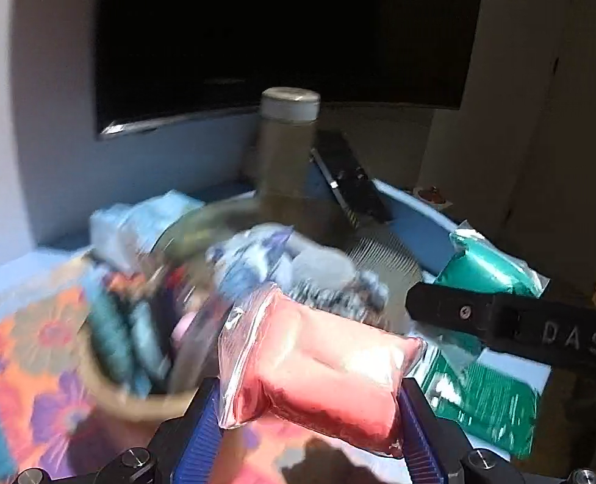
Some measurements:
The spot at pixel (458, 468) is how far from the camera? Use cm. Approx. 6.4cm.
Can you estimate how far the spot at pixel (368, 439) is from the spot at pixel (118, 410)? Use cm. Approx. 11.4cm.
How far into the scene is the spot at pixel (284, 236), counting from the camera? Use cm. Approx. 36.3cm.
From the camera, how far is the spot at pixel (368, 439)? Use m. Approx. 0.102m.
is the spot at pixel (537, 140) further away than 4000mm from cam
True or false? False.
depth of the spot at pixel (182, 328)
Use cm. Approx. 18.2cm.
